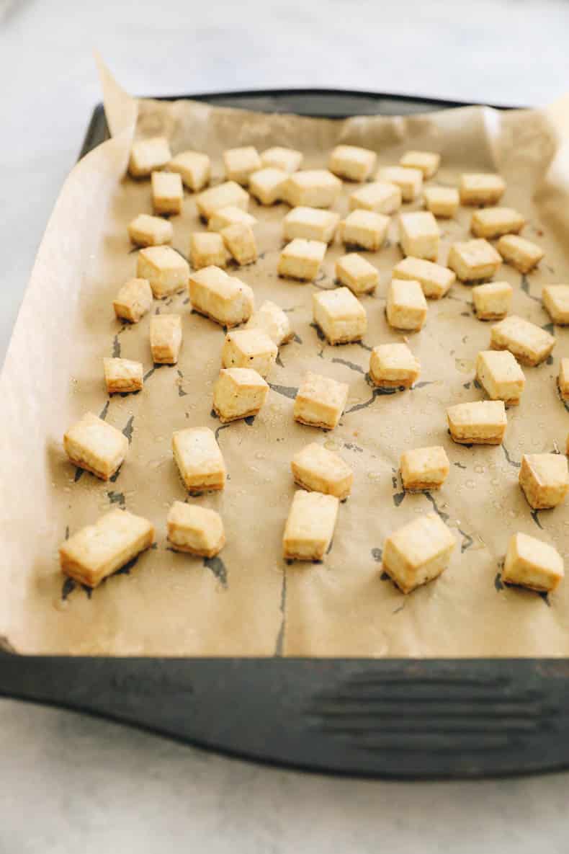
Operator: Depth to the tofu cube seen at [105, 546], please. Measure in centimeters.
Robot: 41.2 cm
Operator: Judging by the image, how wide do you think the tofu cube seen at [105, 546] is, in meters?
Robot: 0.016 m
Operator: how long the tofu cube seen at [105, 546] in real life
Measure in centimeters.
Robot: 3.3 cm
